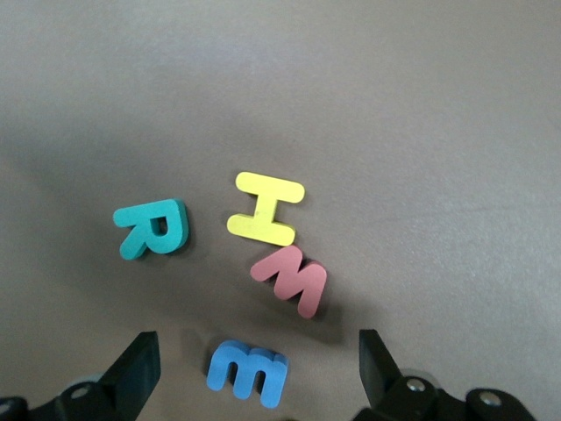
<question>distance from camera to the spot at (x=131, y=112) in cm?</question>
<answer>The camera is 16.8 centimetres from the spot at (x=131, y=112).</answer>
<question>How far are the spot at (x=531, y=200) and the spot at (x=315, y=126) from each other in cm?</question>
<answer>About 10.4 centimetres, straight-line.</answer>
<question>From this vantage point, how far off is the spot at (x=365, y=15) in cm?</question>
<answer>Roughly 15.5 centimetres from the viewpoint.</answer>
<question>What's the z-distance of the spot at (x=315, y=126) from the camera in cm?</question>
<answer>Around 16.0 centimetres.</answer>
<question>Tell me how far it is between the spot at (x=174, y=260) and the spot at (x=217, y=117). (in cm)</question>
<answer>Approximately 7.4 centimetres.</answer>
